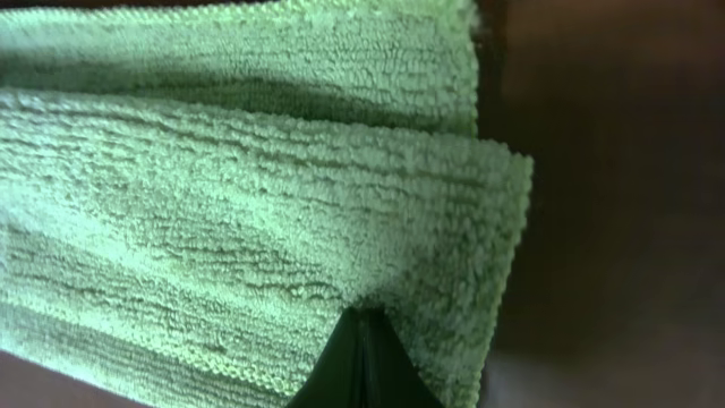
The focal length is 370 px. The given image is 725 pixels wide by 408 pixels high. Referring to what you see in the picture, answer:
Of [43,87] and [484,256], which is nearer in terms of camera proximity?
[484,256]

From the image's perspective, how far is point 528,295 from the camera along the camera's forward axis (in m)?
0.08

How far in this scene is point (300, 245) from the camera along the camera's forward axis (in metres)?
0.09

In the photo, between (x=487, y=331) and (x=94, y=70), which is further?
(x=94, y=70)

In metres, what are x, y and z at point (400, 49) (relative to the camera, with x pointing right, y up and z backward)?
(0.009, 0.033, -0.078)

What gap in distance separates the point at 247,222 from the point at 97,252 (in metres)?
0.06

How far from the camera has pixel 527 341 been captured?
8.5 centimetres

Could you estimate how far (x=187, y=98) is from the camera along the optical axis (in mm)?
99

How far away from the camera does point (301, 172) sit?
0.280ft

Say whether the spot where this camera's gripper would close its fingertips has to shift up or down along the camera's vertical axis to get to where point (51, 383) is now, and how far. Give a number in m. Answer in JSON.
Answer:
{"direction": "down", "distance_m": 0.041}

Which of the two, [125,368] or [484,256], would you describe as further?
[125,368]

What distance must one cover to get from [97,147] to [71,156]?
0.035ft

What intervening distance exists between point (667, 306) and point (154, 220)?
0.415 ft

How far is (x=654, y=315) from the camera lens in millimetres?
75

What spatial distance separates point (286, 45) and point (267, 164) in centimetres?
2.8

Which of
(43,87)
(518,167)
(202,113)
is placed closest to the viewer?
(518,167)

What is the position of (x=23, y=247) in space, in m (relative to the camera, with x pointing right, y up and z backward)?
(-0.120, -0.016, -0.130)

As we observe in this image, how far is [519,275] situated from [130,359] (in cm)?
12.7

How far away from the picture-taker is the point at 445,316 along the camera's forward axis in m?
0.09

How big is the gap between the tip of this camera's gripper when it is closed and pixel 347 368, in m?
0.03

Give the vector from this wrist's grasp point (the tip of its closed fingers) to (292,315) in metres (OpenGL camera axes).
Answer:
(-0.018, 0.004, -0.004)

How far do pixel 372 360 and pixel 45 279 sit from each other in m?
0.13

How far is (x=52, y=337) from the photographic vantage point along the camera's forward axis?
0.13 metres

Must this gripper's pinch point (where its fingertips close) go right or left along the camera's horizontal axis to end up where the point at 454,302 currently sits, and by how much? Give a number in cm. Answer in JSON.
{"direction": "right", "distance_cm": 2.2}

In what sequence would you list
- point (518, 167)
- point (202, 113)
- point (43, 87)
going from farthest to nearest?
point (43, 87) > point (202, 113) > point (518, 167)

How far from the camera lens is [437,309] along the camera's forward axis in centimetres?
8.5

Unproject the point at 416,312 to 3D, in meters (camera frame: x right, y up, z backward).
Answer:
(0.013, -0.026, -0.087)
